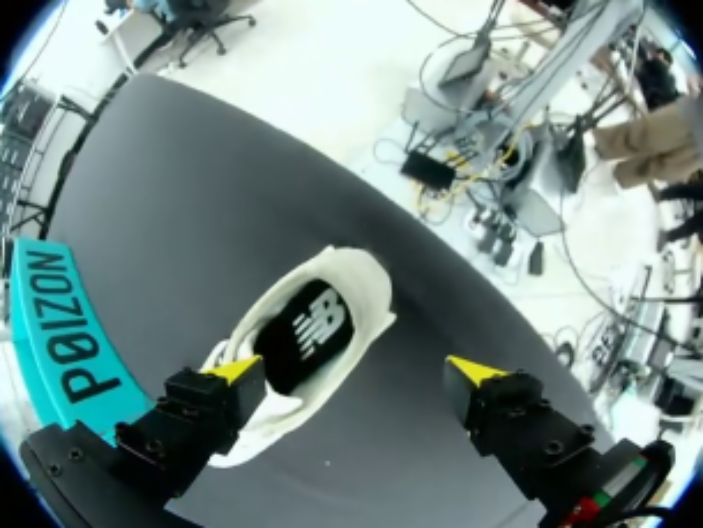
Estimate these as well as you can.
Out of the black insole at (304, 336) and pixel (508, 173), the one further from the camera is pixel (508, 173).
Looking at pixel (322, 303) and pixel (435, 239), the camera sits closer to pixel (322, 303).
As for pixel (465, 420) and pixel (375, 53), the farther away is pixel (375, 53).
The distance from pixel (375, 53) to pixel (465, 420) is 166 cm.
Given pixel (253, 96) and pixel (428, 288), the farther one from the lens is pixel (253, 96).
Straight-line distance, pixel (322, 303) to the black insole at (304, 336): 3 cm.
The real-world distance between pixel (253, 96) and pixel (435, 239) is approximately 140 cm.
